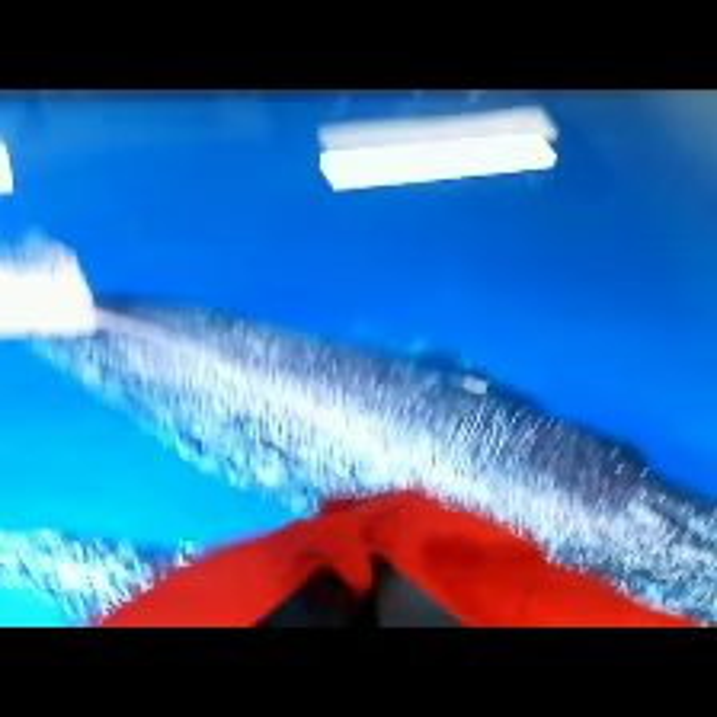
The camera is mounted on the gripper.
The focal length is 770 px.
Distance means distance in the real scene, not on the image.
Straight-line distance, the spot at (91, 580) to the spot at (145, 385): 0.118 m.
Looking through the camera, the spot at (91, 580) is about 0.398 m away.
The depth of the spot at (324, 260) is 0.533 m.
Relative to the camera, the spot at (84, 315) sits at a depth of 0.468 m.
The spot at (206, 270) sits 0.515 m from the camera.
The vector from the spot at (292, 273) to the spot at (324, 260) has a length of 0.024 m.
